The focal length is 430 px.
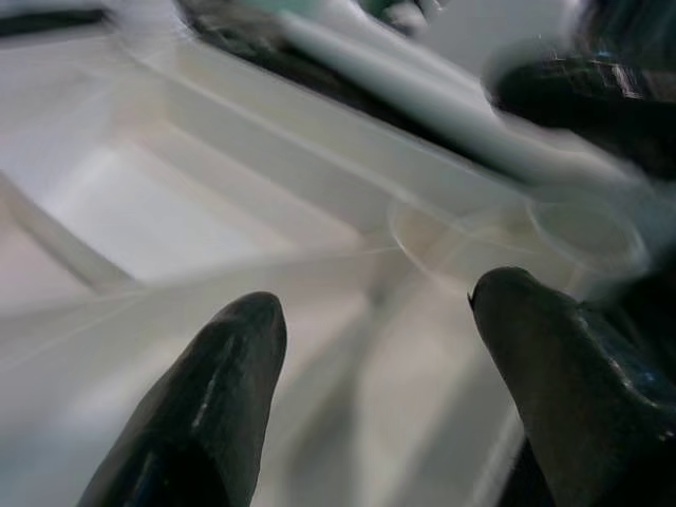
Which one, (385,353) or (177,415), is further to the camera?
(385,353)

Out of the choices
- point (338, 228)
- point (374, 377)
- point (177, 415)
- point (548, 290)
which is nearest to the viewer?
point (177, 415)

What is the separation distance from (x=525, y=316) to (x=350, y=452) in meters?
0.074

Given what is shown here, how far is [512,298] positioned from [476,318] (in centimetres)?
1.9

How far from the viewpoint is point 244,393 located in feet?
0.227

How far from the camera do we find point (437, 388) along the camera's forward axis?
14.6 cm

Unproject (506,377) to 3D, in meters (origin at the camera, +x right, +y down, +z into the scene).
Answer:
(0.035, 0.027, 0.091)

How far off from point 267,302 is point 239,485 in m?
0.036

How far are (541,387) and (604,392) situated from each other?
0.050 ft

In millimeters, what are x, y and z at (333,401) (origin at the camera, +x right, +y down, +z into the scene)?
(-3, 49, 140)

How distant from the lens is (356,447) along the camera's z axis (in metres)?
0.128

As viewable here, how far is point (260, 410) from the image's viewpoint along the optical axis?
0.261 ft

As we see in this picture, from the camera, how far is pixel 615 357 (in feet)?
0.207

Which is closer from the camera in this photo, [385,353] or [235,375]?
[235,375]

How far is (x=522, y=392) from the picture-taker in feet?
0.271

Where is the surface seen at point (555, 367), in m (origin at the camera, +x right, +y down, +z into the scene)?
(0.035, 0.019, 0.071)

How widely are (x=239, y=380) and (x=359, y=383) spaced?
0.085 meters

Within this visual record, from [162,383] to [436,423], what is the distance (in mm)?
99

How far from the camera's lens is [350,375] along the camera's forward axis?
0.487 ft

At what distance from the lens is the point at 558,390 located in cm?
7.0

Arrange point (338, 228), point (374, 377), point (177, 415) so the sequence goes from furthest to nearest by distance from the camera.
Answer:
point (338, 228), point (374, 377), point (177, 415)

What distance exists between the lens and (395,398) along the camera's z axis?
5.62 inches

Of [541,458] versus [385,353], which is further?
[385,353]
